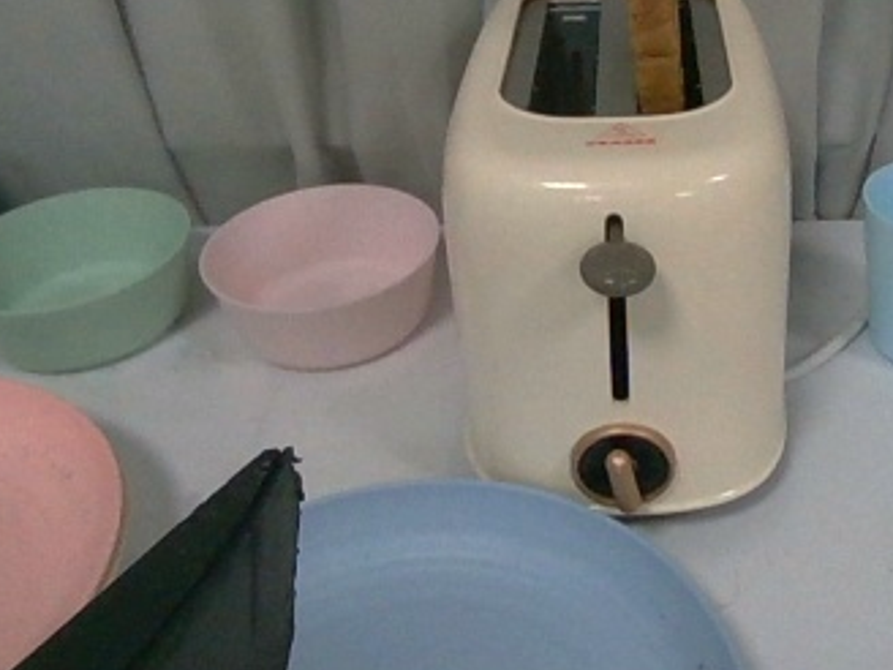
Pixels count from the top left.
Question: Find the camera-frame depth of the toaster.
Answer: approximately 35.5 centimetres

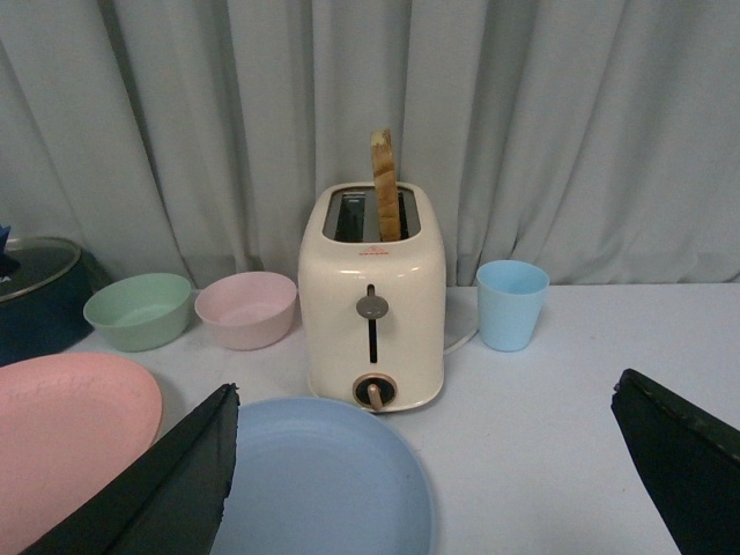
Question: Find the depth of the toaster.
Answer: approximately 35.9 centimetres

